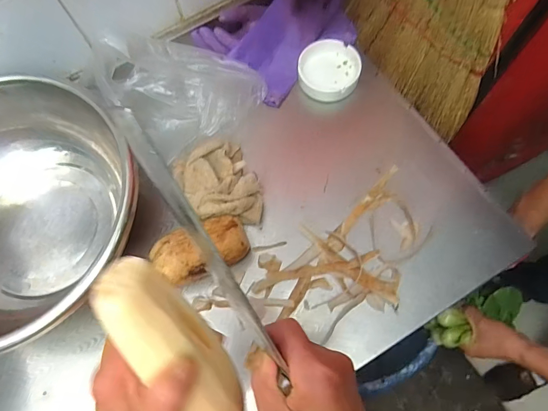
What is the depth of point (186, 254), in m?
0.487
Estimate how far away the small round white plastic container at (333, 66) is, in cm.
63.0
